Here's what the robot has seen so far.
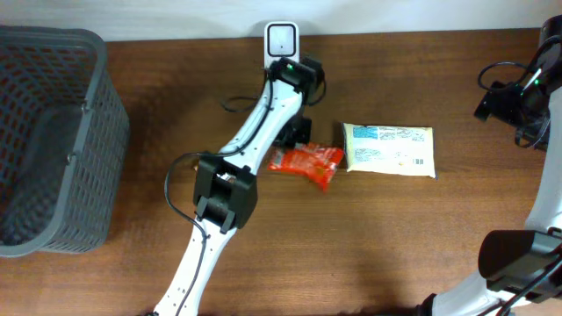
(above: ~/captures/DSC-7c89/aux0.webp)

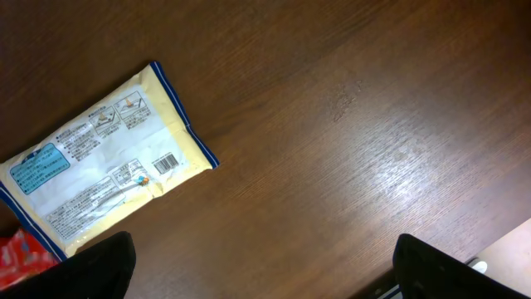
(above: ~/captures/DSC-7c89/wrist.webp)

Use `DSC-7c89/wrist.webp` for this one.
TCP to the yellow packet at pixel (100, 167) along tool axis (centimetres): 19
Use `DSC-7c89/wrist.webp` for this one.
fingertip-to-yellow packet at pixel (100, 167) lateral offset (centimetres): left 18
